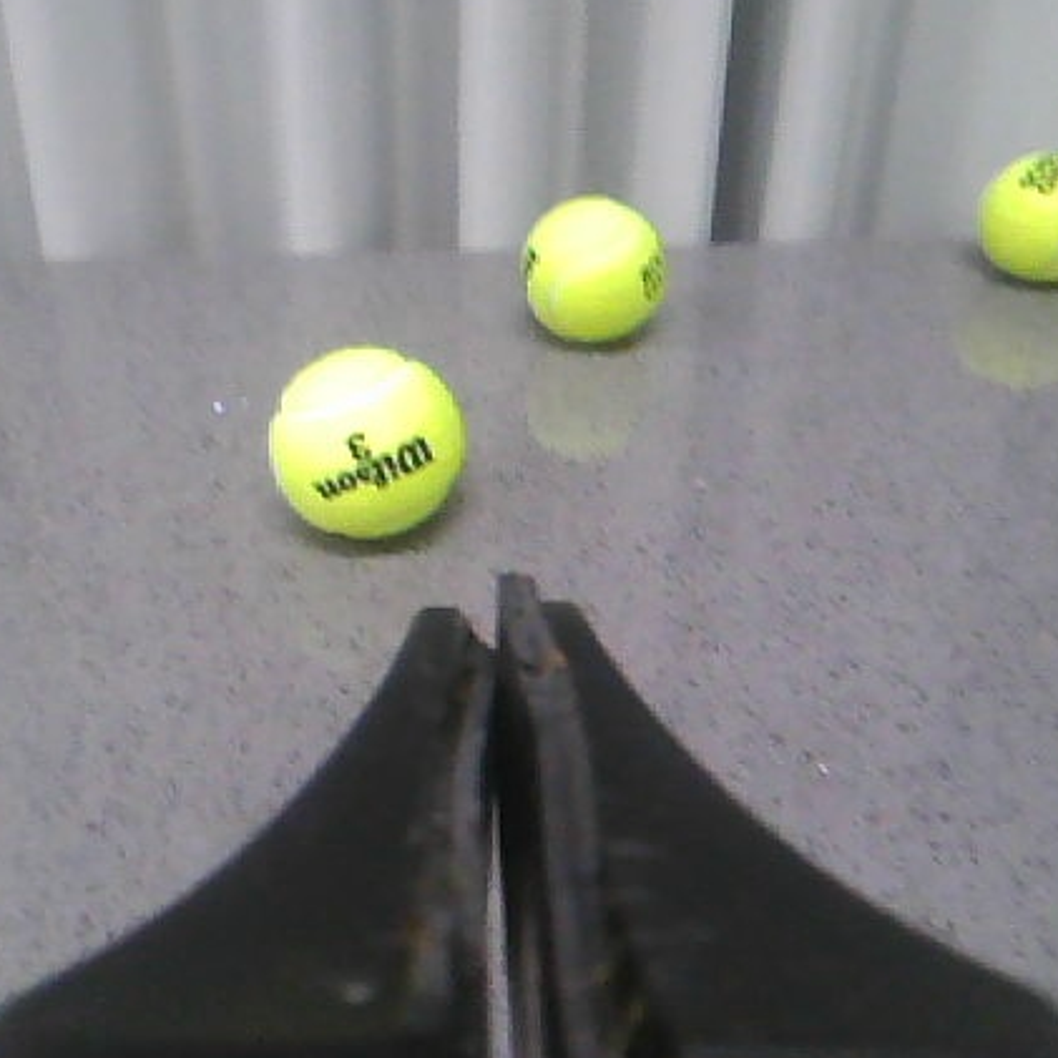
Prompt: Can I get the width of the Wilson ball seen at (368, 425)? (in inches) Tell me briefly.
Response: The Wilson ball seen at (368, 425) is approximately 2.6 inches in width.

